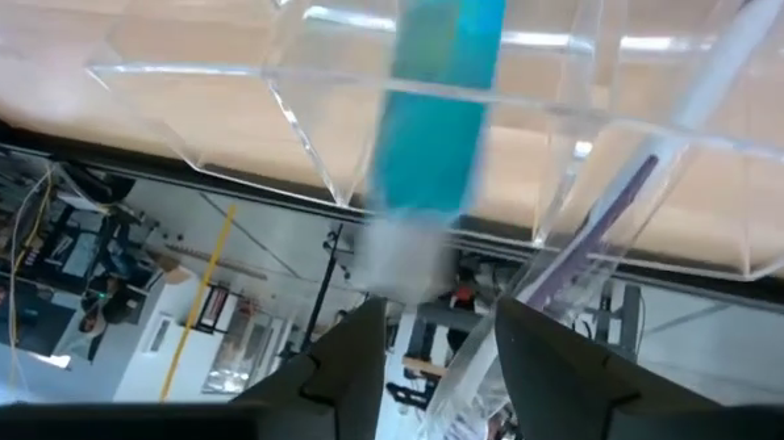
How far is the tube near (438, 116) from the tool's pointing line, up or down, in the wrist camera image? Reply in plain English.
I'd say 0.046 metres up.
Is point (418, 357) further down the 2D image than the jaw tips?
Yes.
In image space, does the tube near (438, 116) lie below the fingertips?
No.
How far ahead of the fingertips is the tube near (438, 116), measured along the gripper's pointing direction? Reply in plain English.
About 0.031 metres.
